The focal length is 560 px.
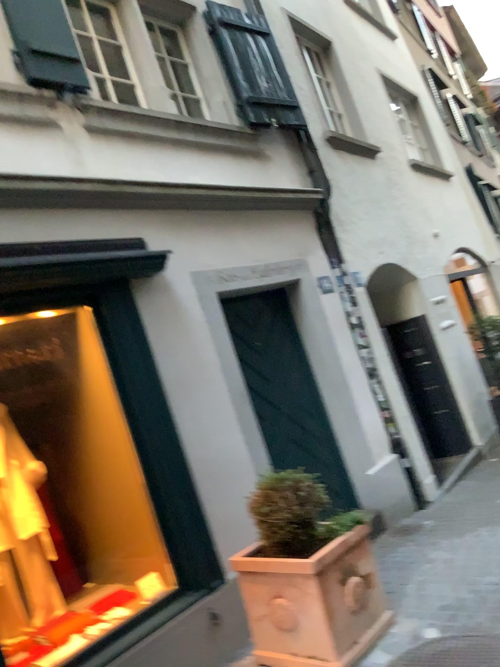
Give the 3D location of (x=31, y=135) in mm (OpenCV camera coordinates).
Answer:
(-1250, -1097, 3215)

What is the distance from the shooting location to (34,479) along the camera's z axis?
3.36 meters

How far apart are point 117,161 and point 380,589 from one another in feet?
10.3

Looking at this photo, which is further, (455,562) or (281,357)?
(281,357)

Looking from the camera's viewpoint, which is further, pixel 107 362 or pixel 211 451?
pixel 211 451

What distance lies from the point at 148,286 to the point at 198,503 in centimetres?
135

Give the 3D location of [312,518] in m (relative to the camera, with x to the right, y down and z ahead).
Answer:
(0.35, 1.04, 3.04)

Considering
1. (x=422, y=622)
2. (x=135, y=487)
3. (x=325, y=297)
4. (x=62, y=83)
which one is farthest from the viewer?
(x=325, y=297)

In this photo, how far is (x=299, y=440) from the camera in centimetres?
456

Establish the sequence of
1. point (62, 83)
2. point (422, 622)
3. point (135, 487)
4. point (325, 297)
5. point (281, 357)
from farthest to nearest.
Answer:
point (325, 297) → point (281, 357) → point (135, 487) → point (62, 83) → point (422, 622)

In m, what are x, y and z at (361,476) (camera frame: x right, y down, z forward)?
(0.95, 1.26, 4.70)

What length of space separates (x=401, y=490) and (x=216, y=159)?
3.15 m

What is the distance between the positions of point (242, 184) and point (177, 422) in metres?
2.03

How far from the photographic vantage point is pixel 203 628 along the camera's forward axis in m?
3.07

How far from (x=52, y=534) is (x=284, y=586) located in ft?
4.92

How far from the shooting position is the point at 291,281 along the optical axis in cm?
480

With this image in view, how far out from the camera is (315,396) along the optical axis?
4781 mm

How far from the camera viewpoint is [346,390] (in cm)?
480

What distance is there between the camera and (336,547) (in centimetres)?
281

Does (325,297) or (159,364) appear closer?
(159,364)

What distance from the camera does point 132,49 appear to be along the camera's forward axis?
4.26 metres

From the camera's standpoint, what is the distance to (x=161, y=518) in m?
3.16

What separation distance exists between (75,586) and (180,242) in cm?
231
